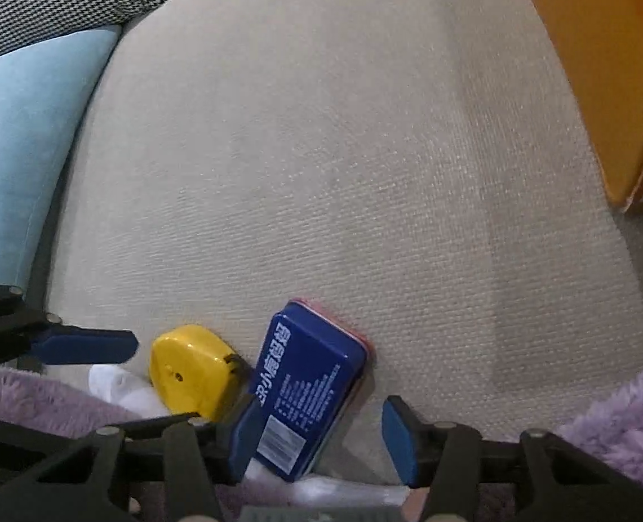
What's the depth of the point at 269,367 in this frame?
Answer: approximately 16 cm
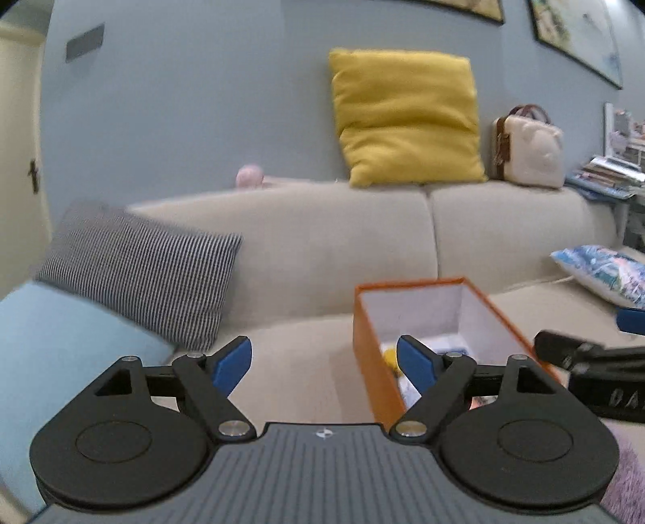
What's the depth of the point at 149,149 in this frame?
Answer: approximately 73 cm
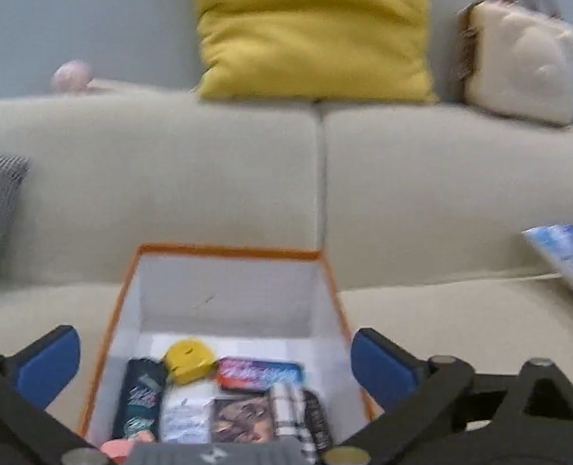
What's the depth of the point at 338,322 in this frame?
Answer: approximately 42 cm
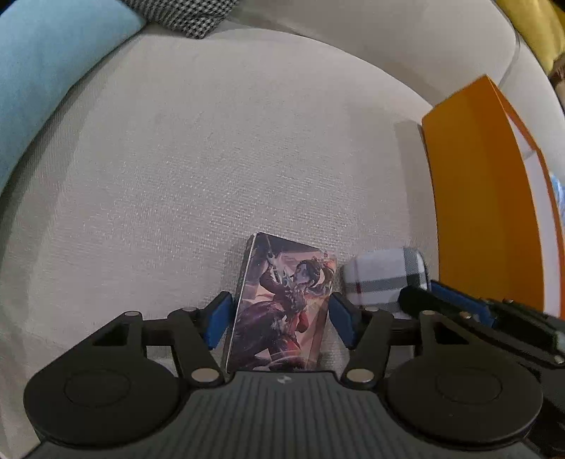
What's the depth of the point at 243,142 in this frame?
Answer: approximately 19 cm
